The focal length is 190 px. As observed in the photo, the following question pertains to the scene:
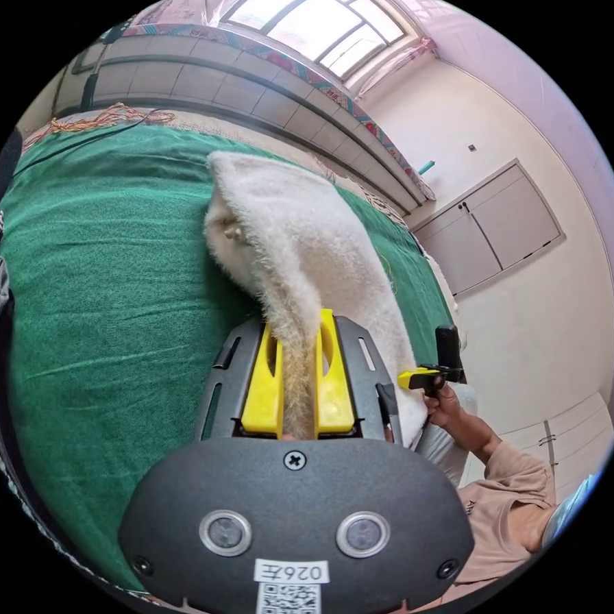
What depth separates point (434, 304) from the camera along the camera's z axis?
740mm

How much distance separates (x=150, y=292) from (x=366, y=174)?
1.768 m

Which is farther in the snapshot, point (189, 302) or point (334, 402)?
point (189, 302)

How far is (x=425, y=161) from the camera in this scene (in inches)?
71.90

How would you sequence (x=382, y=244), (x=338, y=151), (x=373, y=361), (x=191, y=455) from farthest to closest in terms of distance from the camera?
(x=338, y=151) > (x=382, y=244) > (x=373, y=361) > (x=191, y=455)

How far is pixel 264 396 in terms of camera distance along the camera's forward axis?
7.1 centimetres

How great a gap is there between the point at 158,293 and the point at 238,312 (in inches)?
3.49

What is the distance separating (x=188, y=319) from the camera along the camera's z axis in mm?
170

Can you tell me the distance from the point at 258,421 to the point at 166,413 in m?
0.133

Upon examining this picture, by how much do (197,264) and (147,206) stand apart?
119 millimetres

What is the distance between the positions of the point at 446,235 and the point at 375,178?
3.981 ft

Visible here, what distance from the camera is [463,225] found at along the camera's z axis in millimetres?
1735

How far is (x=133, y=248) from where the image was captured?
15.6 centimetres

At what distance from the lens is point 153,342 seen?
14.3 cm

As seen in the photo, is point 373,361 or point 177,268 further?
point 177,268

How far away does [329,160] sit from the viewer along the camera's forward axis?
3.730 feet

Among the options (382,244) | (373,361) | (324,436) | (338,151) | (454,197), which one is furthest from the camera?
(454,197)

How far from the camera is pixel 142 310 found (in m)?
0.145

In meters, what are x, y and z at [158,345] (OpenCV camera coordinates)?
(-0.137, 0.034, 0.144)

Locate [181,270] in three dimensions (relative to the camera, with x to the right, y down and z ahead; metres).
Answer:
(-0.137, -0.041, 0.183)

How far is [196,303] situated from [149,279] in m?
0.058

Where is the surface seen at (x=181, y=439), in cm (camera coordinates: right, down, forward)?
(-11.0, 11.6, 12.3)

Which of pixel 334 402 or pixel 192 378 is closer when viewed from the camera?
pixel 334 402
